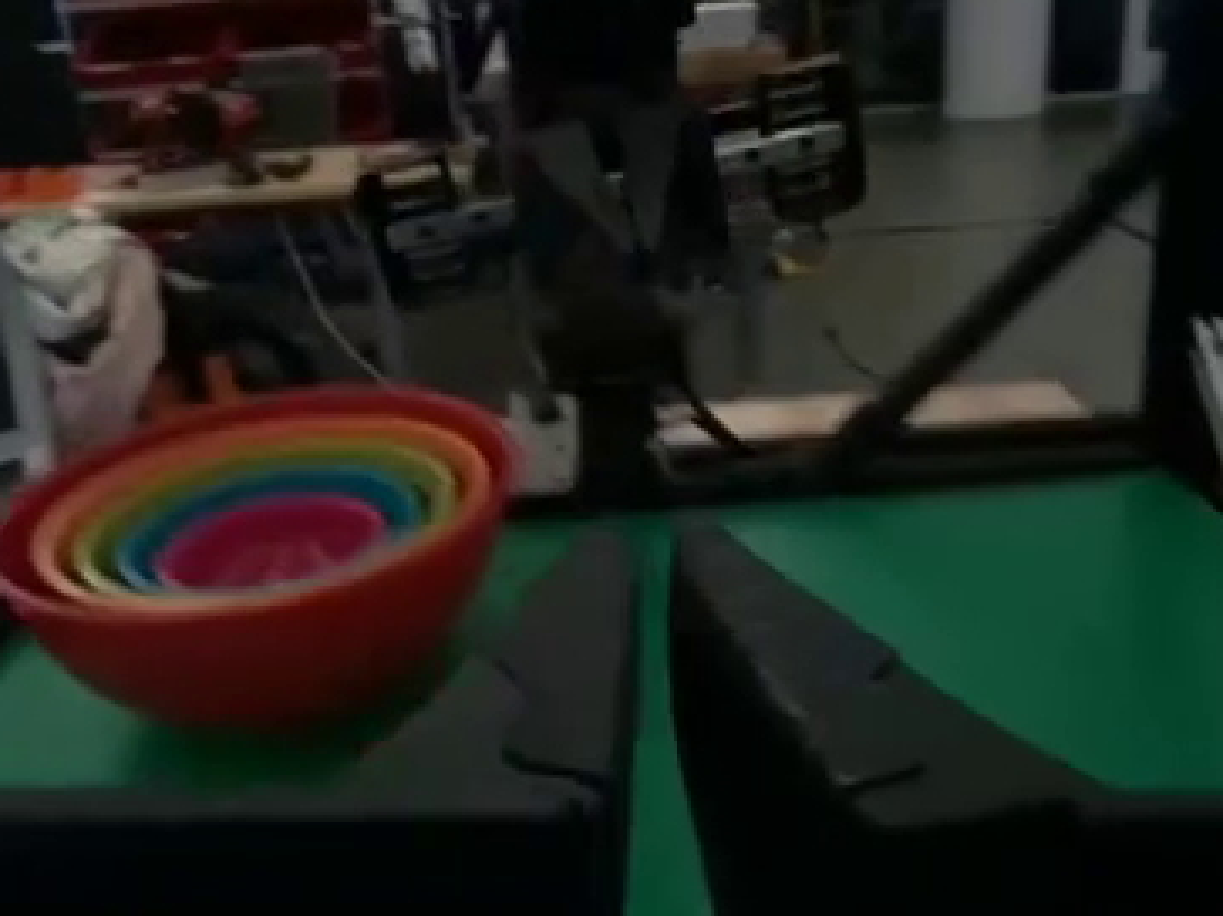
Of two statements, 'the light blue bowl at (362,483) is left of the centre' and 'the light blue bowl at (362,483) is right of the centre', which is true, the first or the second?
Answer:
The first.
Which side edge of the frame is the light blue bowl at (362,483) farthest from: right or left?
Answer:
Right.
